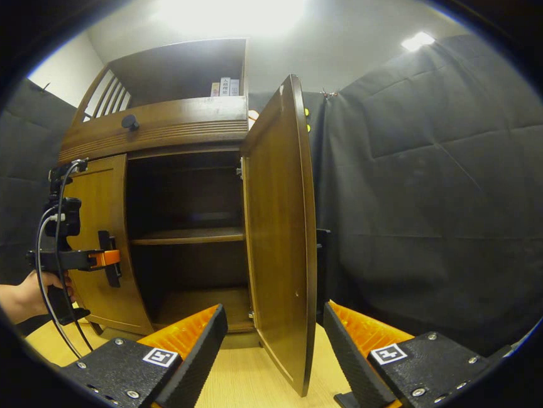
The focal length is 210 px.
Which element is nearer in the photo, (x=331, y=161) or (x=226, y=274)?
(x=226, y=274)

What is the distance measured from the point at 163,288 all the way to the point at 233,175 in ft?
1.898

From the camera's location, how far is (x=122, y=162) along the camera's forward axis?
332 mm

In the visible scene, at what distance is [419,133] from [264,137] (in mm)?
616

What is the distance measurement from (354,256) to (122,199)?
883 mm

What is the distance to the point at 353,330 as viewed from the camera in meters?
0.091

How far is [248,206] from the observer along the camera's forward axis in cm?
40.7

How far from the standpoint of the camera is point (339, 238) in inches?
35.98

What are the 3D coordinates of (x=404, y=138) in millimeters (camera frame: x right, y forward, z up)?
(486, 594, 282)

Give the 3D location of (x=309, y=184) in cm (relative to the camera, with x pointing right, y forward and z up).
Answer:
(3.1, 16.2, 1.8)

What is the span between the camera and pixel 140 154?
1.164 feet

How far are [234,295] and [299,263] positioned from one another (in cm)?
58.1

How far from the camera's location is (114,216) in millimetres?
321

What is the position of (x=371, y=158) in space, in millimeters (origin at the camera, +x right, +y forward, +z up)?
(419, 757, 224)

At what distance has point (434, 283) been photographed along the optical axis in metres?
0.463

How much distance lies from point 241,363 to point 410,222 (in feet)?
2.403

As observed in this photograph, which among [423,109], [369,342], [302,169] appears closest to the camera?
[369,342]

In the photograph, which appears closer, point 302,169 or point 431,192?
point 302,169

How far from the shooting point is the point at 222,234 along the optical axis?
44.5 centimetres

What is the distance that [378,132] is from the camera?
71.2 centimetres

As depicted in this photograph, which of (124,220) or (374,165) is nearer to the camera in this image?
(124,220)

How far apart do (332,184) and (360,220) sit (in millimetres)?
264

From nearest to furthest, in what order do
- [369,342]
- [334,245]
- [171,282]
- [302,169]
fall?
1. [369,342]
2. [302,169]
3. [171,282]
4. [334,245]
